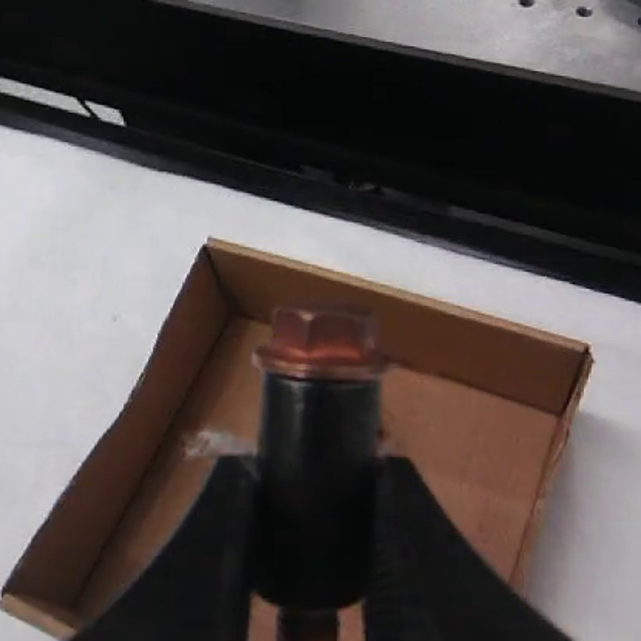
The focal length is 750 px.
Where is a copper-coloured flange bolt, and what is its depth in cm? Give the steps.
Position in the image: (318, 342)
Edge pixels: (318, 306), (318, 379)
Apparent span = 379 − 306 = 73 px
Actual span ≈ 1.0 cm
Distance from the camera = focal length × actual span / apparent span = 750 × 1.0 / 73 = 10.3 cm
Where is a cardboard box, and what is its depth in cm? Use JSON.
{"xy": [479, 388], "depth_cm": 29.5}
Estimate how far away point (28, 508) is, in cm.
29.4
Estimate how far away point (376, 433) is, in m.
0.111
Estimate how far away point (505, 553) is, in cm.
26.5
